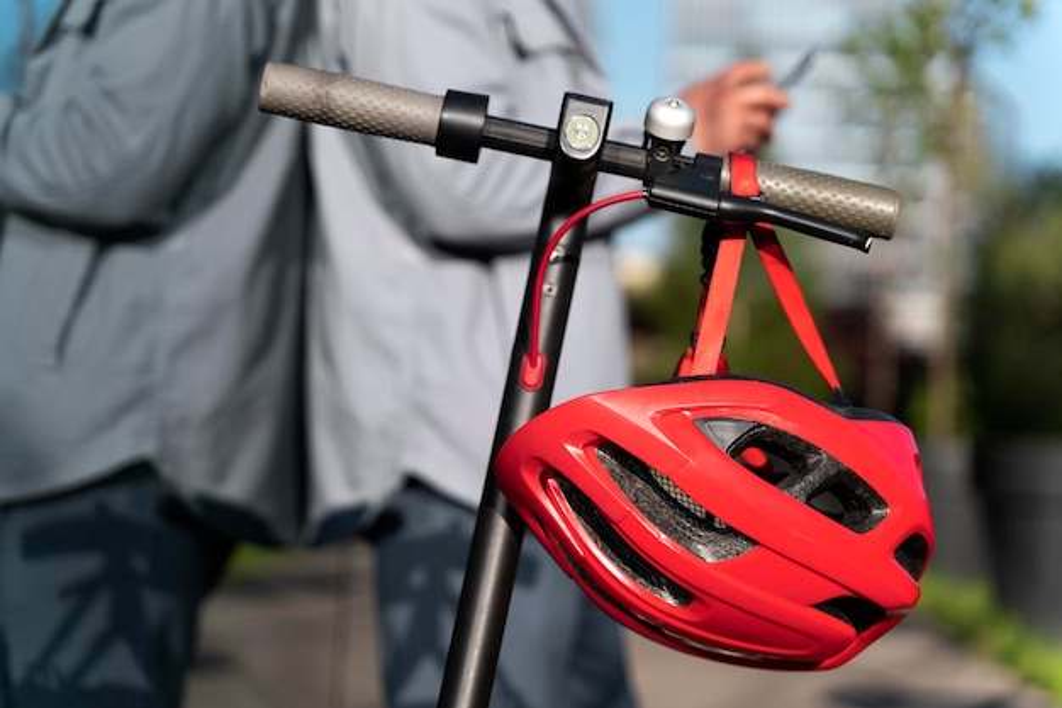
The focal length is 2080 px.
| sensor-to-helmet vent at (799, 471) distance | 1.32m |
| depth of the helmet strap at (728, 284) | 1.38m |
| the textured rubber grip at (350, 102) camera depth | 1.40m |
| farther item, the bicycle helmet at (728, 496) vs the surface at (389, 605) | the surface at (389, 605) |
| camera range to the surface at (686, 449) | 1.29m |
| viewer distance to the surface at (326, 38) | 1.82m |
| camera-to-surface at (211, 87) distance | 1.76m |
